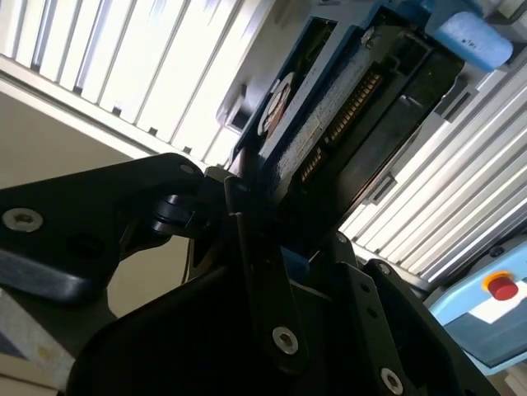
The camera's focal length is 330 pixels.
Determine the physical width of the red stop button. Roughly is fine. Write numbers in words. Three centimetres.
